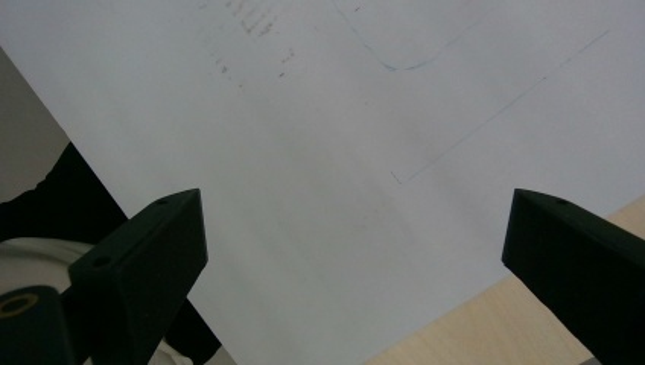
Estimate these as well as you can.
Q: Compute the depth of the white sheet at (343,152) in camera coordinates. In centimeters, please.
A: 34.2 cm
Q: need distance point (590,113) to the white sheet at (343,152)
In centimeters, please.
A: 23.2 cm
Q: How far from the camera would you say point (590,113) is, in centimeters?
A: 30.3 cm
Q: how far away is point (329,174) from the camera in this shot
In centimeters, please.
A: 34.6 cm
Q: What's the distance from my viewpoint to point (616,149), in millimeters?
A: 302 mm
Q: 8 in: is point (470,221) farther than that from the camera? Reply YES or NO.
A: YES
